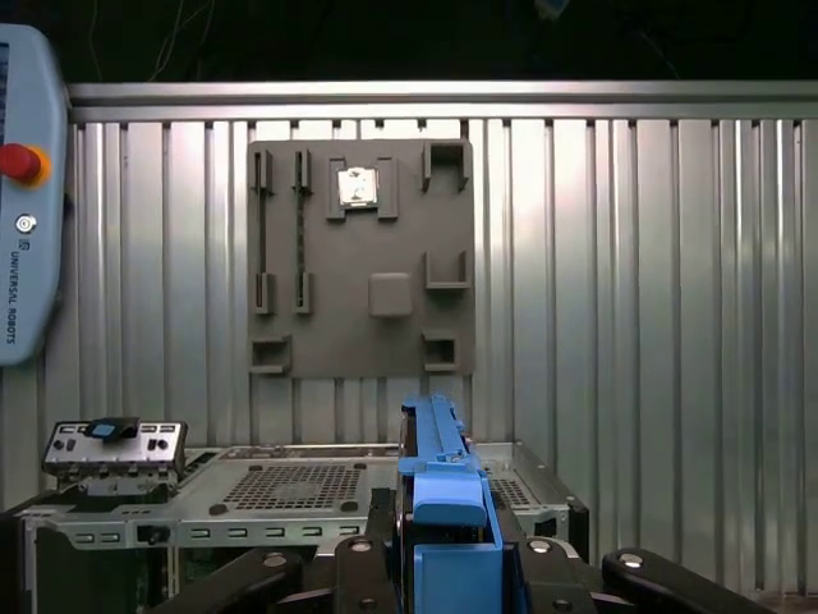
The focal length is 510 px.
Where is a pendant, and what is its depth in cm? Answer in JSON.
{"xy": [27, 192], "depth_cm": 42.8}
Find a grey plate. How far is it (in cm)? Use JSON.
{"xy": [358, 255], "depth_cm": 45.9}
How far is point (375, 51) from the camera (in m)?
1.274
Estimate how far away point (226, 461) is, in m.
0.409
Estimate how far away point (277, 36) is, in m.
1.270
